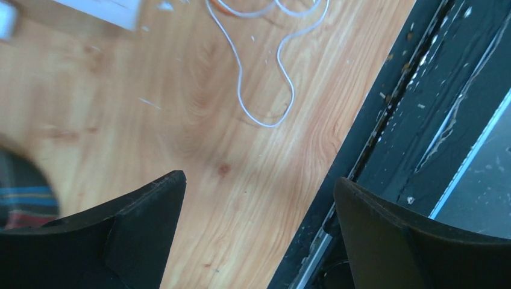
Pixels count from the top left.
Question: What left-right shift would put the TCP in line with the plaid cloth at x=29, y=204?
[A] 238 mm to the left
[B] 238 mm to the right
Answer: A

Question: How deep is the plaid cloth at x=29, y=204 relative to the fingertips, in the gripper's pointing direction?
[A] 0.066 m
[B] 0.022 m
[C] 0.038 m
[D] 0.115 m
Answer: C

